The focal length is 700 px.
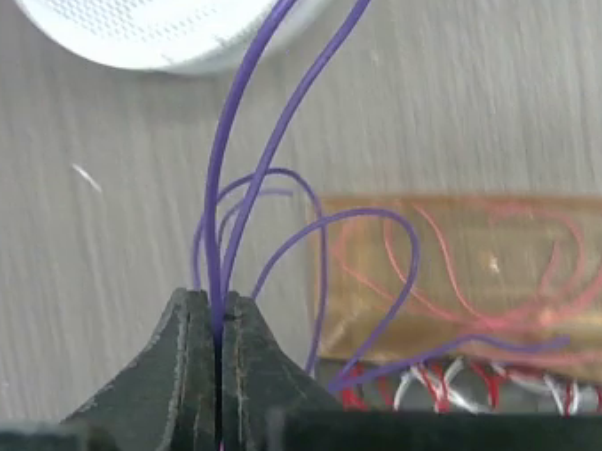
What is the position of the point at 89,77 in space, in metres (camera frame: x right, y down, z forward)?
(-0.137, -0.096, 0.441)

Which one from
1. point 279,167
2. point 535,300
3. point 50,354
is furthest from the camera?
point 50,354

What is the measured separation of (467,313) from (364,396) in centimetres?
7.7

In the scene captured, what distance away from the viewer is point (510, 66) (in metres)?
0.37

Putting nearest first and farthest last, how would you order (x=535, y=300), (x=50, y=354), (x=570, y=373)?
(x=570, y=373) < (x=535, y=300) < (x=50, y=354)

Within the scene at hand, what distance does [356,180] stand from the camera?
403 mm

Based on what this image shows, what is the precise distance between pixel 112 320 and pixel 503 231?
0.26m

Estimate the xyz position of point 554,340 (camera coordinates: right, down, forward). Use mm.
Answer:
(132, 60, 378)

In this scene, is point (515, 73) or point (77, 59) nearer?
point (515, 73)

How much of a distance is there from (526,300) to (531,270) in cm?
1.7

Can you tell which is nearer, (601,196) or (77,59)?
(601,196)

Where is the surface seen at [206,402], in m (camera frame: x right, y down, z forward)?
(-0.012, 0.023, 0.089)

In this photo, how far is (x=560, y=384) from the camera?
35.6cm

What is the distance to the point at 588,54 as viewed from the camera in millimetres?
361

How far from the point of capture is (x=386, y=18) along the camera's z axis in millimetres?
385

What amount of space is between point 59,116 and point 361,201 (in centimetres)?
20.9

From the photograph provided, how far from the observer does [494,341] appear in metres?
0.38

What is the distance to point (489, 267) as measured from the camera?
38.7 cm

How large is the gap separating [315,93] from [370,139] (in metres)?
0.04

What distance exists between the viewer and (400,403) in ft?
1.34

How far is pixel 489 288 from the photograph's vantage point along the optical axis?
0.39 metres

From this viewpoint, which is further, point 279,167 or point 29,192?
point 29,192

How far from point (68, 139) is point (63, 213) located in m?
0.05
